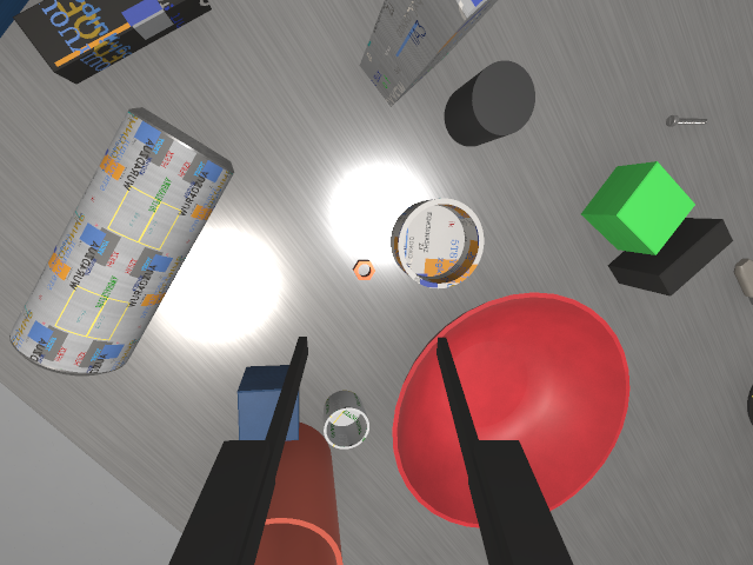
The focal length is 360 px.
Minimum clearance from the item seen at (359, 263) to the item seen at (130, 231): 3.6 inches
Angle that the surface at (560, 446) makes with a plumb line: 38°
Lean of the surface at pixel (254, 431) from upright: 90°
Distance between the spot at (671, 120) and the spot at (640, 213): 3.3 inches
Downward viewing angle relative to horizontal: 74°
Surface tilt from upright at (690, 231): 0°
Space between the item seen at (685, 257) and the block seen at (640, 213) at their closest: 0.2 inches
